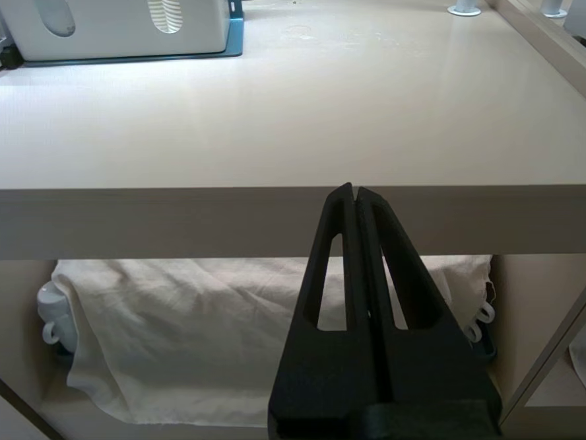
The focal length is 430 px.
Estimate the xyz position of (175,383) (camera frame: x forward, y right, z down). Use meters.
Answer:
(0.765, -0.205, 0.287)

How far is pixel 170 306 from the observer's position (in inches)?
28.58

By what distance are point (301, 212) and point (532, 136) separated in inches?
10.04

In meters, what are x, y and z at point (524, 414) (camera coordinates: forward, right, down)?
(0.742, 0.415, 0.349)

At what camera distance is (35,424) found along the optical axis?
0.757 meters

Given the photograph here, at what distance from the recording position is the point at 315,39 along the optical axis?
0.648 metres

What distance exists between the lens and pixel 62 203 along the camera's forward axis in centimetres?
40.8

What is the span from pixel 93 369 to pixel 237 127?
0.547 meters

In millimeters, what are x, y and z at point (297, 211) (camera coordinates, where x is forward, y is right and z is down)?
(404, 5, -8)

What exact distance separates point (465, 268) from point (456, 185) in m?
0.340

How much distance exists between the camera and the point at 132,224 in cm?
42.5

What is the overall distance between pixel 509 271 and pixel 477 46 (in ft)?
1.178

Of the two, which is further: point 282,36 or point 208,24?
point 282,36

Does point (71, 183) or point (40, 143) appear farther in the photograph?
point (40, 143)

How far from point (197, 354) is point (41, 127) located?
0.444 metres

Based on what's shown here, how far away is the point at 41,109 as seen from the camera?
1.674ft

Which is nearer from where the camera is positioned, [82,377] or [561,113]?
[561,113]

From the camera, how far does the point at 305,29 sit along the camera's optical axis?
68.4 cm

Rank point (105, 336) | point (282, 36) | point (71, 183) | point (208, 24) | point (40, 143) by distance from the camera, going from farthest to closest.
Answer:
point (105, 336) → point (282, 36) → point (208, 24) → point (40, 143) → point (71, 183)

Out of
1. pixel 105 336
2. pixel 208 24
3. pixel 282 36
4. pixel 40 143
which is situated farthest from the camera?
pixel 105 336

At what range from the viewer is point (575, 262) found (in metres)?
0.508

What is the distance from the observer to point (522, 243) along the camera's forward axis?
1.406ft

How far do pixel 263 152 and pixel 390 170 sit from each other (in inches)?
4.94
